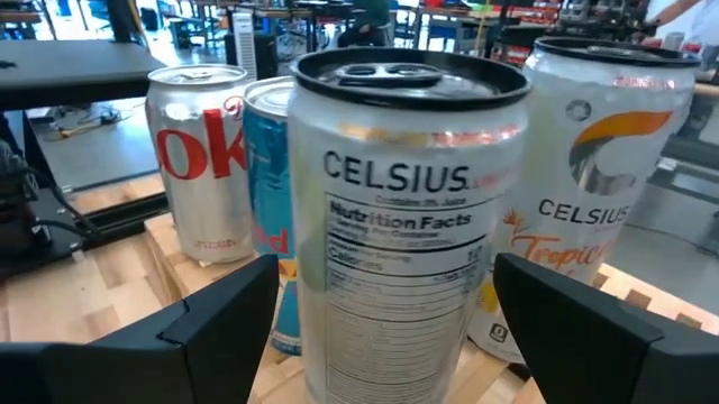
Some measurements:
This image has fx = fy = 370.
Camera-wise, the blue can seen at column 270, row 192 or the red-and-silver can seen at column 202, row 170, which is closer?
The blue can.

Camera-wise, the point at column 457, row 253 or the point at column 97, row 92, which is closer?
The point at column 457, row 253.

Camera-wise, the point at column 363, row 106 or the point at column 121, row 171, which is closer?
The point at column 363, row 106.

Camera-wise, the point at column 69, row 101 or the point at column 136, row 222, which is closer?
The point at column 136, row 222.

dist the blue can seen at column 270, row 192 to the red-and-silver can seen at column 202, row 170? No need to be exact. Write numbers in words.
Nine centimetres.

